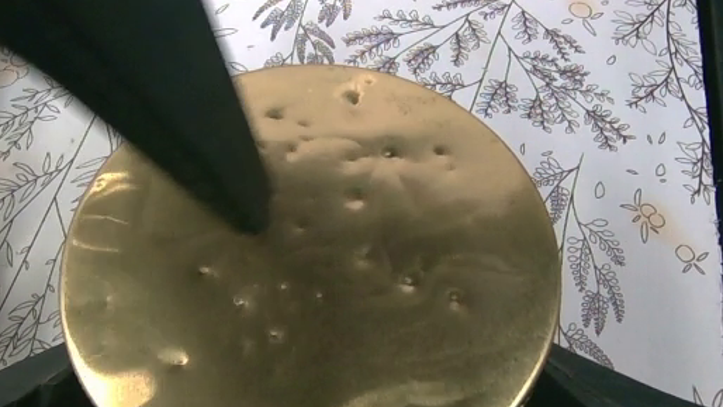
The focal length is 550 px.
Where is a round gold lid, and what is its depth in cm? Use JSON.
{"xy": [327, 361], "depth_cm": 7.9}
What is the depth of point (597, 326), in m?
0.154
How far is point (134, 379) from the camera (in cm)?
7.9
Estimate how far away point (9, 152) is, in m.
0.181
